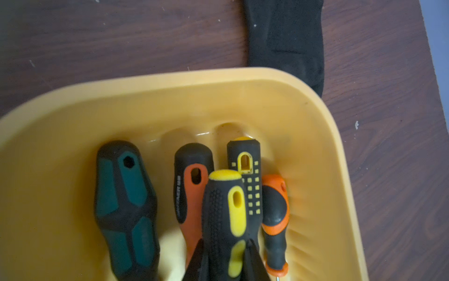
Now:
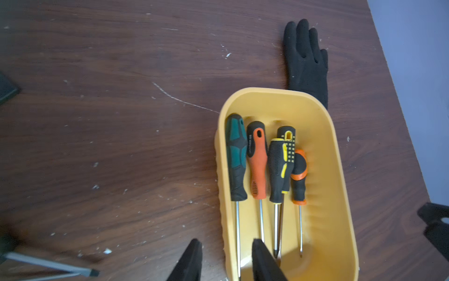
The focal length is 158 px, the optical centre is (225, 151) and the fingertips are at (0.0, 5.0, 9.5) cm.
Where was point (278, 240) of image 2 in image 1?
out of view
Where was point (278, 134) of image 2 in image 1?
[229, 158]
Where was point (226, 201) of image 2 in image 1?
out of view
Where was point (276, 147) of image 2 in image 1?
[216, 200]
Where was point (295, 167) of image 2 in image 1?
[265, 214]
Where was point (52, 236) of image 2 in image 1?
out of view
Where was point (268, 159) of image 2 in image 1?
[202, 237]
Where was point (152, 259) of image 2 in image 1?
out of view
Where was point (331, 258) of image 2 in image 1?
out of view
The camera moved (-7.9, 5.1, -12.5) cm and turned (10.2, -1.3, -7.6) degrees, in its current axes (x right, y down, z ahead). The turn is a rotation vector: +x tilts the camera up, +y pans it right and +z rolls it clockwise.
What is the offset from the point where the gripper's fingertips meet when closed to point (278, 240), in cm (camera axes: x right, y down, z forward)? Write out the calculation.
Match in image 1: out of view, so can't triangulate
Estimated depth ≈ 23.1 cm
Right of the camera ≈ 7.8 cm
Down from the camera ≈ 12.1 cm
Offset = (right, down, depth) - fingertips = (7.8, 12.1, 23.1) - (0.0, 5.0, 9.5) = (7.8, 7.1, 13.6) cm
Between the fingers? no
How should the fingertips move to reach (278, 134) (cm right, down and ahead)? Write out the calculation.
Match in image 1: (229, 158)
Lens distortion: small
With the camera's turn undone = (229, 158) rotated by (-10.2, 1.3, 7.6) degrees = (230, 187)
Parallax in y = 187 - 134 = 53 px
Pixels from centre = 187 - 151 = 36 px
Depth = (focal length * move down - pixels from centre * move ahead) / parallax = (158 * 5.1 - 36 * (-12.5)) / 53 = (805.8 - (-450)) / 53 = 1255.8 / 53 = 23.7 cm
Right of the camera ≈ 8.1 cm
Down from the camera ≈ -2.3 cm
Offset = (right, down, depth) - fingertips = (8.1, -2.3, 23.7) - (0.0, 5.0, 9.5) = (8.1, -7.3, 14.2) cm
Between the fingers? no
